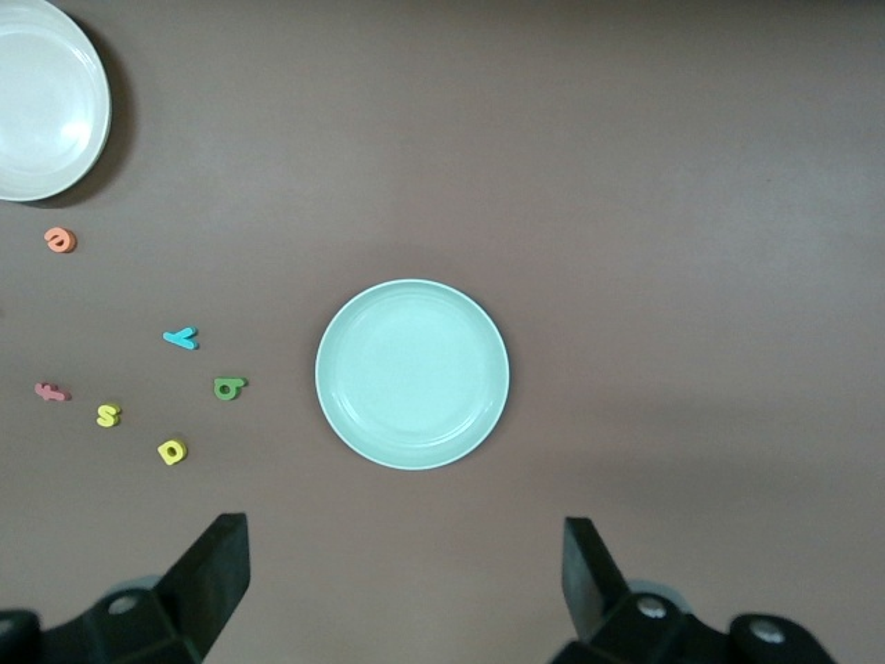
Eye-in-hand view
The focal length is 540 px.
How far do the arm's fingertips sit from the blue plate at [412, 372]? Use inches. No need to be exact. Don't use digits.
Sixteen inches.
